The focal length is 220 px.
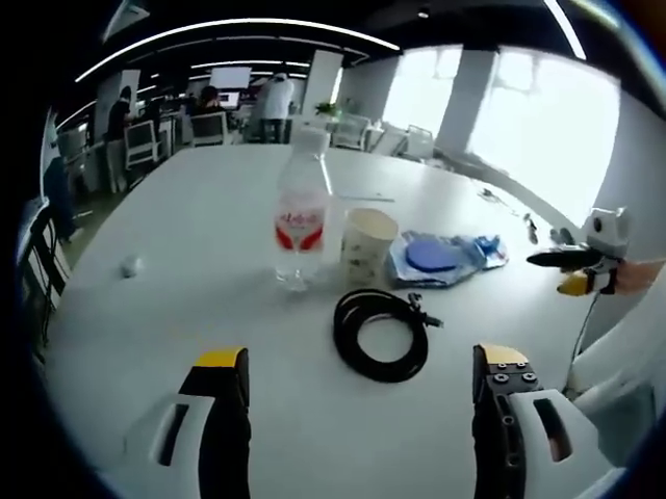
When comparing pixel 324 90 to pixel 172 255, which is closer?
pixel 172 255

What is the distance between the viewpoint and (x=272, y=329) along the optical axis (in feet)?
0.683

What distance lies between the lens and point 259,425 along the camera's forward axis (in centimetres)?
12.8

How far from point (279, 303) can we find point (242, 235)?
14.8cm

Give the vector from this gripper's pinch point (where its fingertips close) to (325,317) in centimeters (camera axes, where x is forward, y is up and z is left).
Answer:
(11.3, -1.8, 2.9)

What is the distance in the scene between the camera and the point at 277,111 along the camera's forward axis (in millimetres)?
2148

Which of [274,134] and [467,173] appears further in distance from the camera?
[274,134]

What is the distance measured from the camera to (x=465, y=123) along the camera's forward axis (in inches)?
87.93

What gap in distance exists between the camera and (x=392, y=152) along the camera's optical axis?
179.2 cm

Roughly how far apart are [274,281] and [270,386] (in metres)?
0.133

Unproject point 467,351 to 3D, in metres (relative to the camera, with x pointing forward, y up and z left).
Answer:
(0.232, -0.120, -0.143)

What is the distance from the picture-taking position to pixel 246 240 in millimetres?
309

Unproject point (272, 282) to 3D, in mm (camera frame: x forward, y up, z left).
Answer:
(259, -33, 100)

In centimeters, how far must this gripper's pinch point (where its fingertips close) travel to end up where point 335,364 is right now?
8.9

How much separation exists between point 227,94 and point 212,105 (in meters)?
1.019

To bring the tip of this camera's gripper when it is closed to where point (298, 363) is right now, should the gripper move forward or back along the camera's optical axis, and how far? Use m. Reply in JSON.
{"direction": "forward", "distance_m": 0.062}

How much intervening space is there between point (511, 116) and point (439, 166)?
124.6cm

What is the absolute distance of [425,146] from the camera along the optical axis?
2.171 m

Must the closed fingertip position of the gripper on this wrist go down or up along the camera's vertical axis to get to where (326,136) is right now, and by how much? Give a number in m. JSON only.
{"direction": "up", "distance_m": 0.152}

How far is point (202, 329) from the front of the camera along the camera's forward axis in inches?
7.14

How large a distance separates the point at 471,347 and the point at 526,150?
2.640 meters

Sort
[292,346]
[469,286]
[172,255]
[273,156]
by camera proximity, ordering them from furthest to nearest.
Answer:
[273,156], [469,286], [172,255], [292,346]

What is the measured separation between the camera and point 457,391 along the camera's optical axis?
18.7 centimetres

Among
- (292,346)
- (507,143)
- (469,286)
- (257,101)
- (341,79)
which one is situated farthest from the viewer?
(341,79)

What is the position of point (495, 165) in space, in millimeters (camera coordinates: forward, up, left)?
(2093, 1084, -1713)

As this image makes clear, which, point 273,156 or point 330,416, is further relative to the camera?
point 273,156

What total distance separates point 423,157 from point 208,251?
239.1 cm
